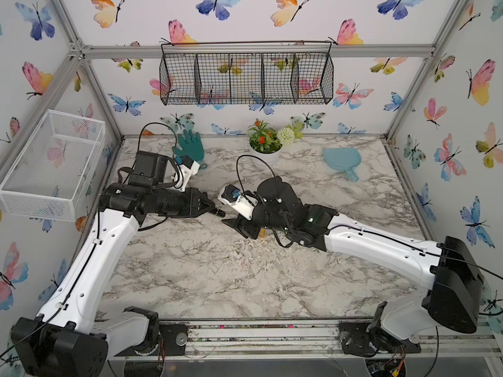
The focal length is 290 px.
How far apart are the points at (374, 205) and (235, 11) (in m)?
0.804
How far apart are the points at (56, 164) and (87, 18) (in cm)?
46.3
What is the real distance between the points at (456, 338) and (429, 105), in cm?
73.1
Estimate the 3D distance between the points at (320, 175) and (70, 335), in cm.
92.1
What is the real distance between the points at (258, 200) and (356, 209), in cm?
48.1
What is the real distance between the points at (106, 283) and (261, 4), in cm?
83.5
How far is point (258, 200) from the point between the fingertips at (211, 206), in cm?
12.4
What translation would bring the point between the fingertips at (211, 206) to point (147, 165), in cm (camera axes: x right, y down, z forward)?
-11.2, -10.6, -16.1
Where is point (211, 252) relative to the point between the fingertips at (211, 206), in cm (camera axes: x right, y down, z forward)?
-1.8, 17.5, 17.8
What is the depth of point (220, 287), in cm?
83.9
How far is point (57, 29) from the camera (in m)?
0.868
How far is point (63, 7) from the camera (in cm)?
84.4
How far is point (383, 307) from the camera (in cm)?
66.9
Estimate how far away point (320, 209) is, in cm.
58.0
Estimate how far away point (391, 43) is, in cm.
94.2
